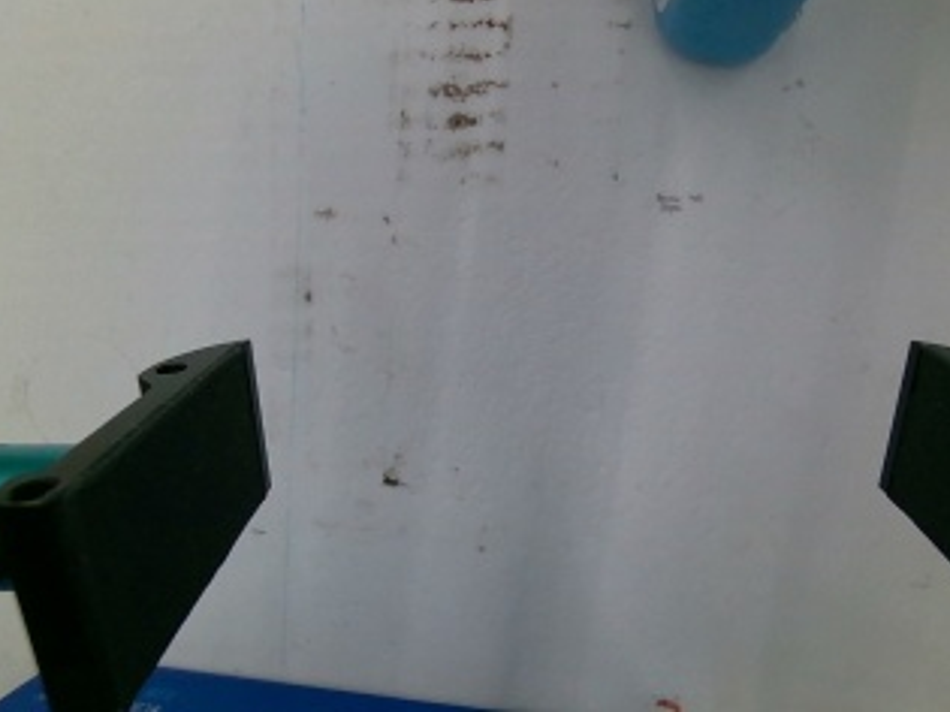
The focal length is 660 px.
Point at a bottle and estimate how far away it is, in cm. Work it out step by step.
Position in the image: (725, 22)
Opposite edges: (658, 27), (788, 27)
Apparent span = 788 - 658 = 130 px
Actual span: about 4.2 cm
Depth = focal length * actual span / apparent span = 660 * 4.2 / 130 = 21.3 cm
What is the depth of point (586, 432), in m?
0.24
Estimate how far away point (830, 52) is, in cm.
22.7
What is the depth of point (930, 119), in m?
0.23
